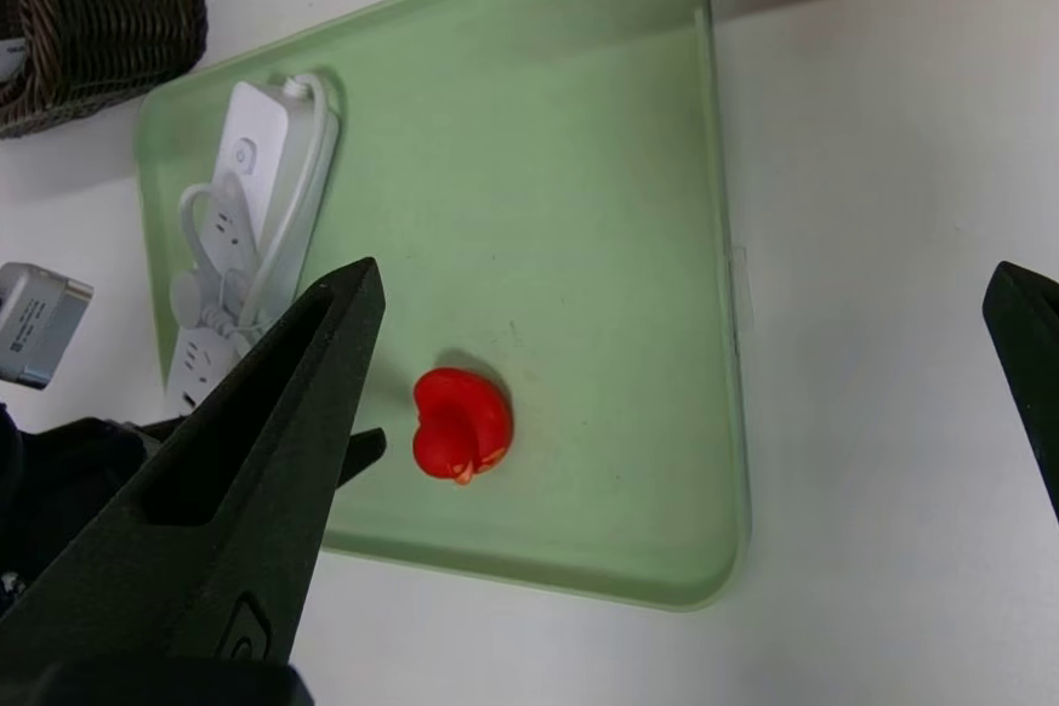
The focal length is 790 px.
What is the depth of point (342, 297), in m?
0.107
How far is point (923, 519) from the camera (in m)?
0.268
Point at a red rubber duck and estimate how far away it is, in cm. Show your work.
Position in the image: (463, 434)
Opposite edges: (461, 484), (464, 370)
Span in pixels = sqrt((464 - 461)**2 + (484 - 370)**2) = 114 px
Physical span ~ 4.9 cm
Depth = focal length * physical span / span in pixels = 790 * 4.9 / 114 = 34.0 cm
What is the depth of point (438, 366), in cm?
37.5
